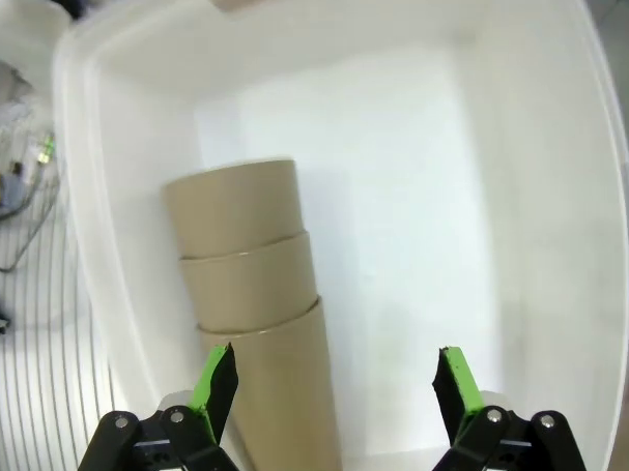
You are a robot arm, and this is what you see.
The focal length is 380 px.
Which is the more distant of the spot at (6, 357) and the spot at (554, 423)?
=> The spot at (6, 357) is further away.
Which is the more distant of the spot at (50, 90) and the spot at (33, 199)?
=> The spot at (33, 199) is further away.
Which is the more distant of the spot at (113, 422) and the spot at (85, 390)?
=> The spot at (85, 390) is further away.
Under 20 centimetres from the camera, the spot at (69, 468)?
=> no
